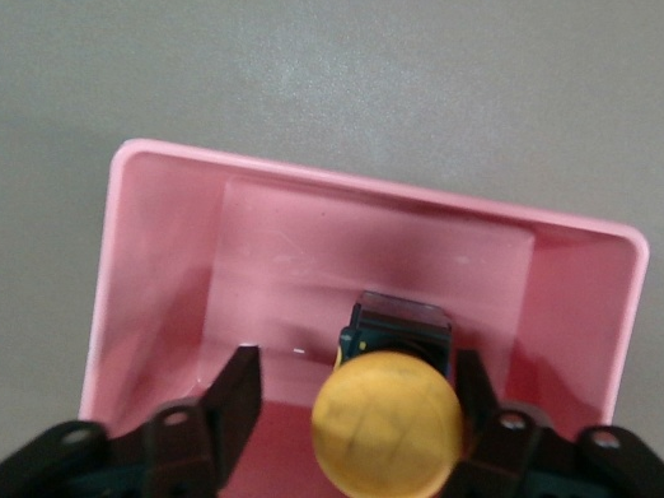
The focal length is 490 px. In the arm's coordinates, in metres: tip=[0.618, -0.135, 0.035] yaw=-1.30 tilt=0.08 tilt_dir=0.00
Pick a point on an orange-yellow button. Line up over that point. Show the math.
Orange-yellow button: pixel (388, 422)
Spot straight below the gripper: (361, 373)
Error right in the image ≈ 0.009 m
Error up in the image ≈ 0.005 m, after correcting for the viewing angle (in raw pixels, the point is below the landing spot)
Image right, in the arm's axes = (cos(yaw), sin(yaw)) = (cos(-1.30), sin(-1.30)) = (0.267, -0.964)
Image up, in the arm's axes = (-sin(yaw), cos(yaw)) = (0.964, 0.267)
Move = error right × image right + error up × image up = 0.009 × (0.267, -0.964) + 0.005 × (0.964, 0.267) = (0.007, -0.007) m
Goal = tip + move = (0.618, -0.135) + (0.007, -0.007) = (0.625, -0.142) m
Distance to move = √(0.007² + (-0.007)²) = 0.010 m
Lined up before the move (within 0.02 m)? 0.010 < 0.02, so yes
